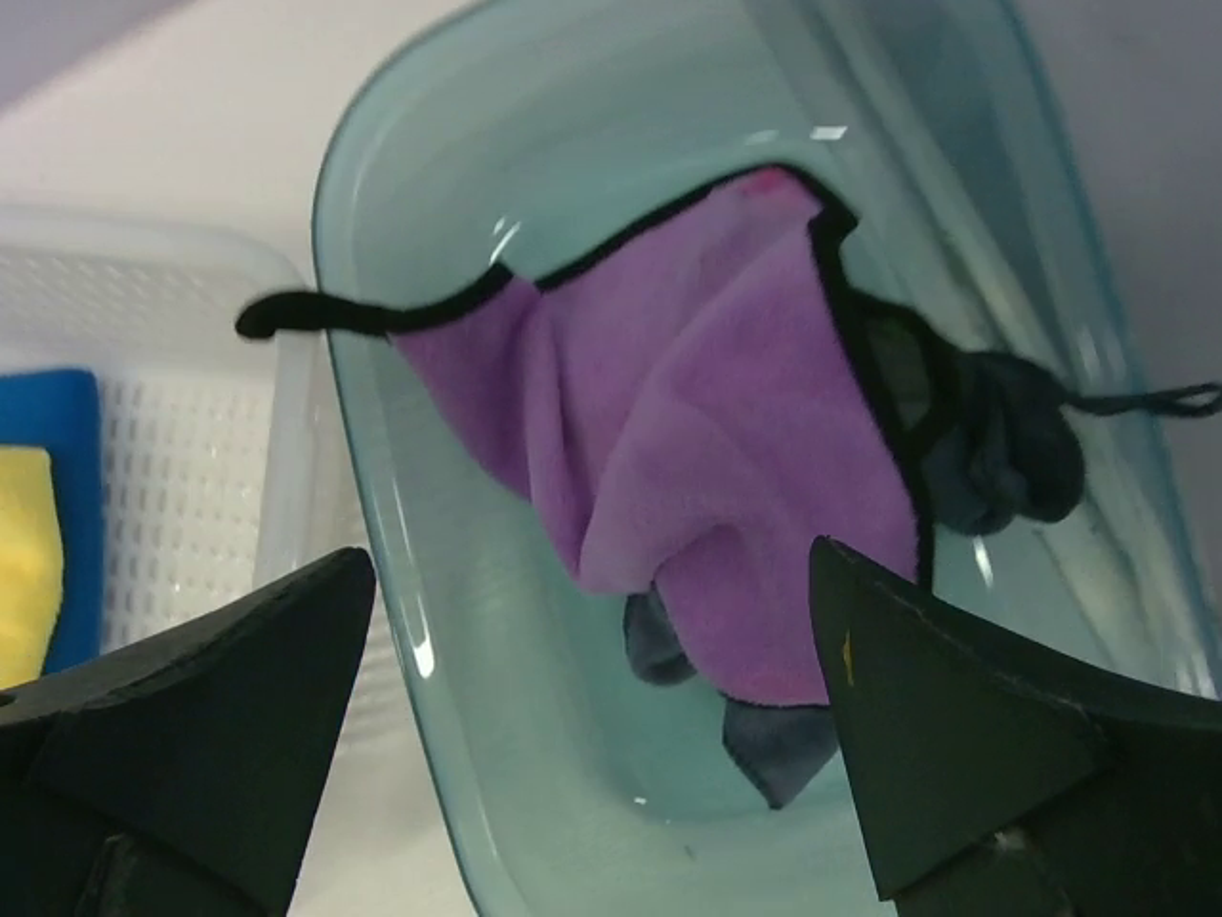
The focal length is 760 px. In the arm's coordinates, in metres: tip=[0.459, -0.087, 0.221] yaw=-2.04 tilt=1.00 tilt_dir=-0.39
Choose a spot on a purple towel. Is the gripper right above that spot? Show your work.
Purple towel: at (707, 459)
Going straight down, the gripper lands at: (641, 560)
Error right in the picture: about 0.024 m
Error up in the picture: about 0.034 m
Picture right, in the arm's axes = (cos(yaw), sin(yaw)) = (cos(-2.04), sin(-2.04)) = (-0.452, -0.892)
Picture up, in the arm's axes = (-sin(yaw), cos(yaw)) = (0.892, -0.452)
Move = error right * picture right + error up * picture up = 0.024 * (-0.452, -0.892) + 0.034 * (0.892, -0.452) = (0.019, -0.037) m
New position = tip + move = (0.459, -0.087) + (0.019, -0.037) = (0.478, -0.124) m
Distance to move = sqrt(0.019^2 + (-0.037)^2) = 0.042 m
Lined up (within 0.02 m)? 0.042 >= 0.02, so no
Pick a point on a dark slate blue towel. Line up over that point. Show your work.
Dark slate blue towel: at (995, 449)
Going straight down, the gripper lands at: (641, 560)
Error right in the picture: about 0.127 m
Error up in the picture: about 0.039 m
Picture right, in the arm's axes = (cos(yaw), sin(yaw)) = (cos(-2.04), sin(-2.04)) = (-0.452, -0.892)
Picture up, in the arm's axes = (-sin(yaw), cos(yaw)) = (0.892, -0.452)
Move = error right * picture right + error up * picture up = 0.127 * (-0.452, -0.892) + 0.039 * (0.892, -0.452) = (-0.023, -0.131) m
New position = tip + move = (0.459, -0.087) + (-0.023, -0.131) = (0.436, -0.218) m
Distance to move = sqrt((-0.023)^2 + (-0.131)^2) = 0.133 m
Lined up before moving (within 0.02 m)? 0.133 >= 0.02, so no
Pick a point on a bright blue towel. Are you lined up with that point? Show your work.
Bright blue towel: at (48, 440)
Going straight down, the gripper lands at: (641, 560)
Error right in the picture: about -0.266 m
Error up in the picture: about 0.055 m
Picture right, in the arm's axes = (cos(yaw), sin(yaw)) = (cos(-2.04), sin(-2.04)) = (-0.452, -0.892)
Picture up, in the arm's axes = (-sin(yaw), cos(yaw)) = (0.892, -0.452)
Move = error right * picture right + error up * picture up = -0.266 * (-0.452, -0.892) + 0.055 * (0.892, -0.452) = (0.169, 0.212) m
New position = tip + move = (0.459, -0.087) + (0.169, 0.212) = (0.628, 0.125) m
Distance to move = sqrt(0.169^2 + 0.212^2) = 0.271 m
Lined up (within 0.02 m)? 0.271 >= 0.02, so no
